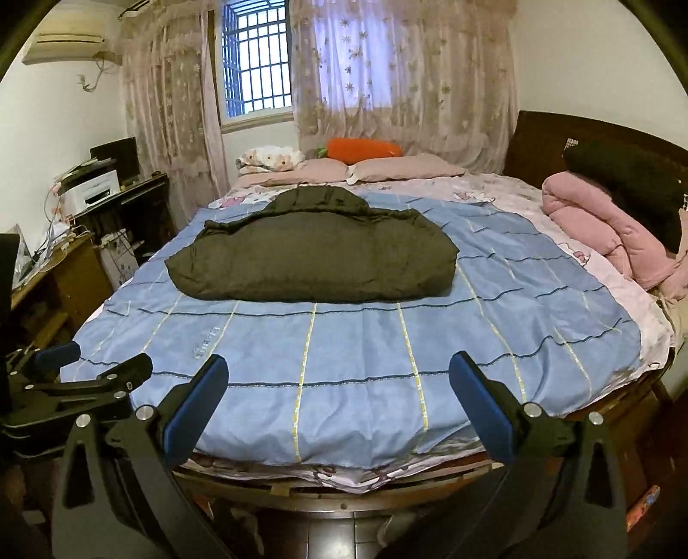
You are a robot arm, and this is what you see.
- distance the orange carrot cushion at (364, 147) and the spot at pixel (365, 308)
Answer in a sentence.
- They're about 1431 mm apart.
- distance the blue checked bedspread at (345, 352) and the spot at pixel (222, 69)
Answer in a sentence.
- They're about 2173 mm apart.
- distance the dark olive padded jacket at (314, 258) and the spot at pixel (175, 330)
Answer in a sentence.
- They're about 306 mm apart.
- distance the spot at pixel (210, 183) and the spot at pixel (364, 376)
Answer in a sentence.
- They're about 1878 mm apart.
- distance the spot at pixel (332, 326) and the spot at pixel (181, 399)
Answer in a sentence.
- They're about 365 mm apart.
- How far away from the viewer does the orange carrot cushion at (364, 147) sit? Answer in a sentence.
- I'd estimate 1573 mm.
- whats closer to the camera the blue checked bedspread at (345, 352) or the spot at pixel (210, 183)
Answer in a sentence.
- Pretty sure it's the blue checked bedspread at (345, 352).
